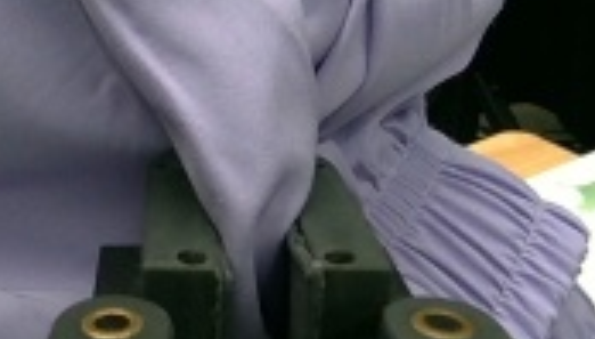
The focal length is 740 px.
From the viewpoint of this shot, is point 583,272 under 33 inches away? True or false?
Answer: True
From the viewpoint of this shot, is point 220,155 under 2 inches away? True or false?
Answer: False
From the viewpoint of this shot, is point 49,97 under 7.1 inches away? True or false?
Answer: True
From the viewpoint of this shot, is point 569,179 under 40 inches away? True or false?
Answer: True
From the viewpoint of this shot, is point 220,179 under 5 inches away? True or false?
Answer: True
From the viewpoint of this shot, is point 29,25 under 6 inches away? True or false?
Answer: True
